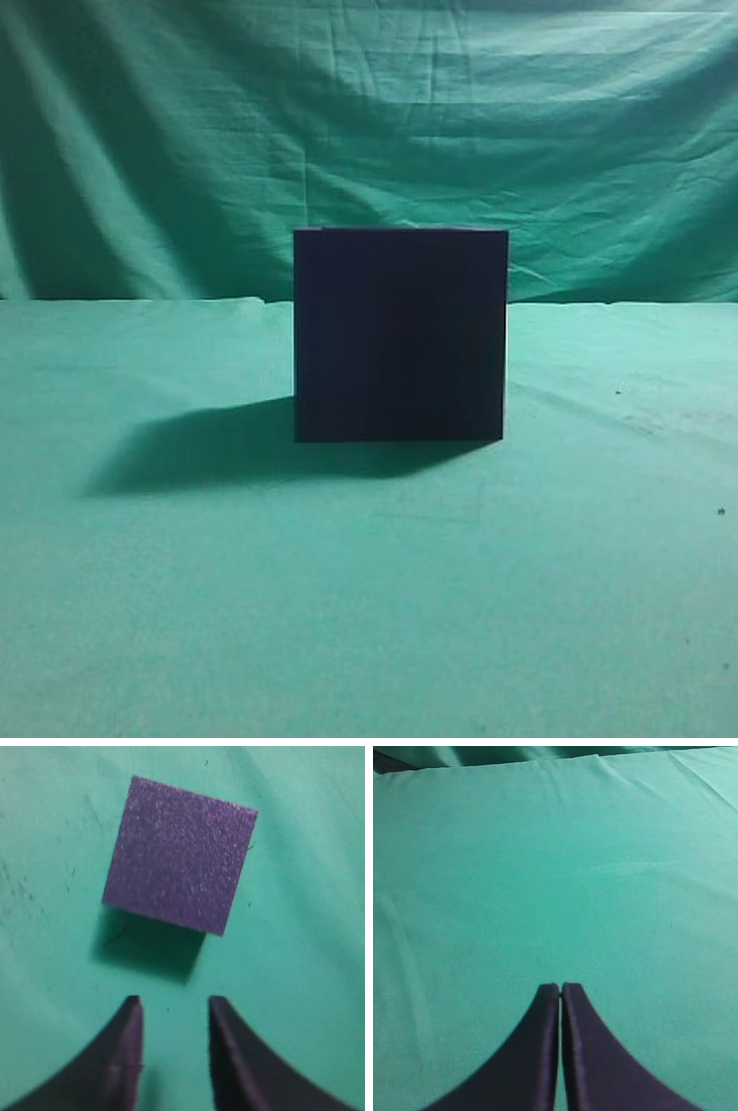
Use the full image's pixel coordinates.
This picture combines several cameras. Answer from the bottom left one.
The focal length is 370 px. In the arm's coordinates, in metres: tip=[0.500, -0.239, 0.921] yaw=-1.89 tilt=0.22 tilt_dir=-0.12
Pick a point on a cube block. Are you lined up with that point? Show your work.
Cube block: at (180, 852)
Where the gripper would land: (176, 923)
Error right in the picture ~ 0.003 m
Error up in the picture ~ 0.043 m
Picture right, in the arm's axes = (cos(yaw), sin(yaw)) = (cos(-1.89), sin(-1.89)) = (-0.314, -0.949)
Picture up, in the arm's axes = (-sin(yaw), cos(yaw)) = (0.949, -0.314)
Move = error right * picture right + error up * picture up = 0.003 * (-0.314, -0.949) + 0.043 * (0.949, -0.314) = (0.040, -0.016) m
Target = tip + move = (0.500, -0.239) + (0.040, -0.016) = (0.540, -0.255) m
Length of the move = sqrt(0.040**2 + (-0.016)**2) = 0.043 m
Lined up (within 0.02 m)? 0.043 >= 0.02, so no
